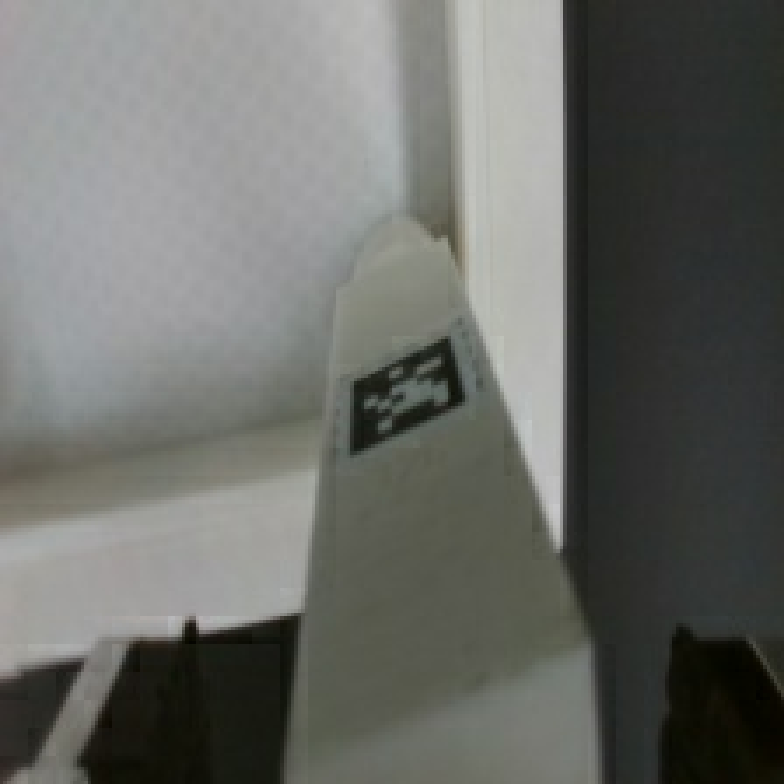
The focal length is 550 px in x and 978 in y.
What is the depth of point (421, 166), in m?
0.176
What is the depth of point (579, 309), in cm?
18.9
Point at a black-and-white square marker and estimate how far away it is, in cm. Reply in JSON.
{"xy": [411, 390], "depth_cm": 10.5}
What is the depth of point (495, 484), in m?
0.081
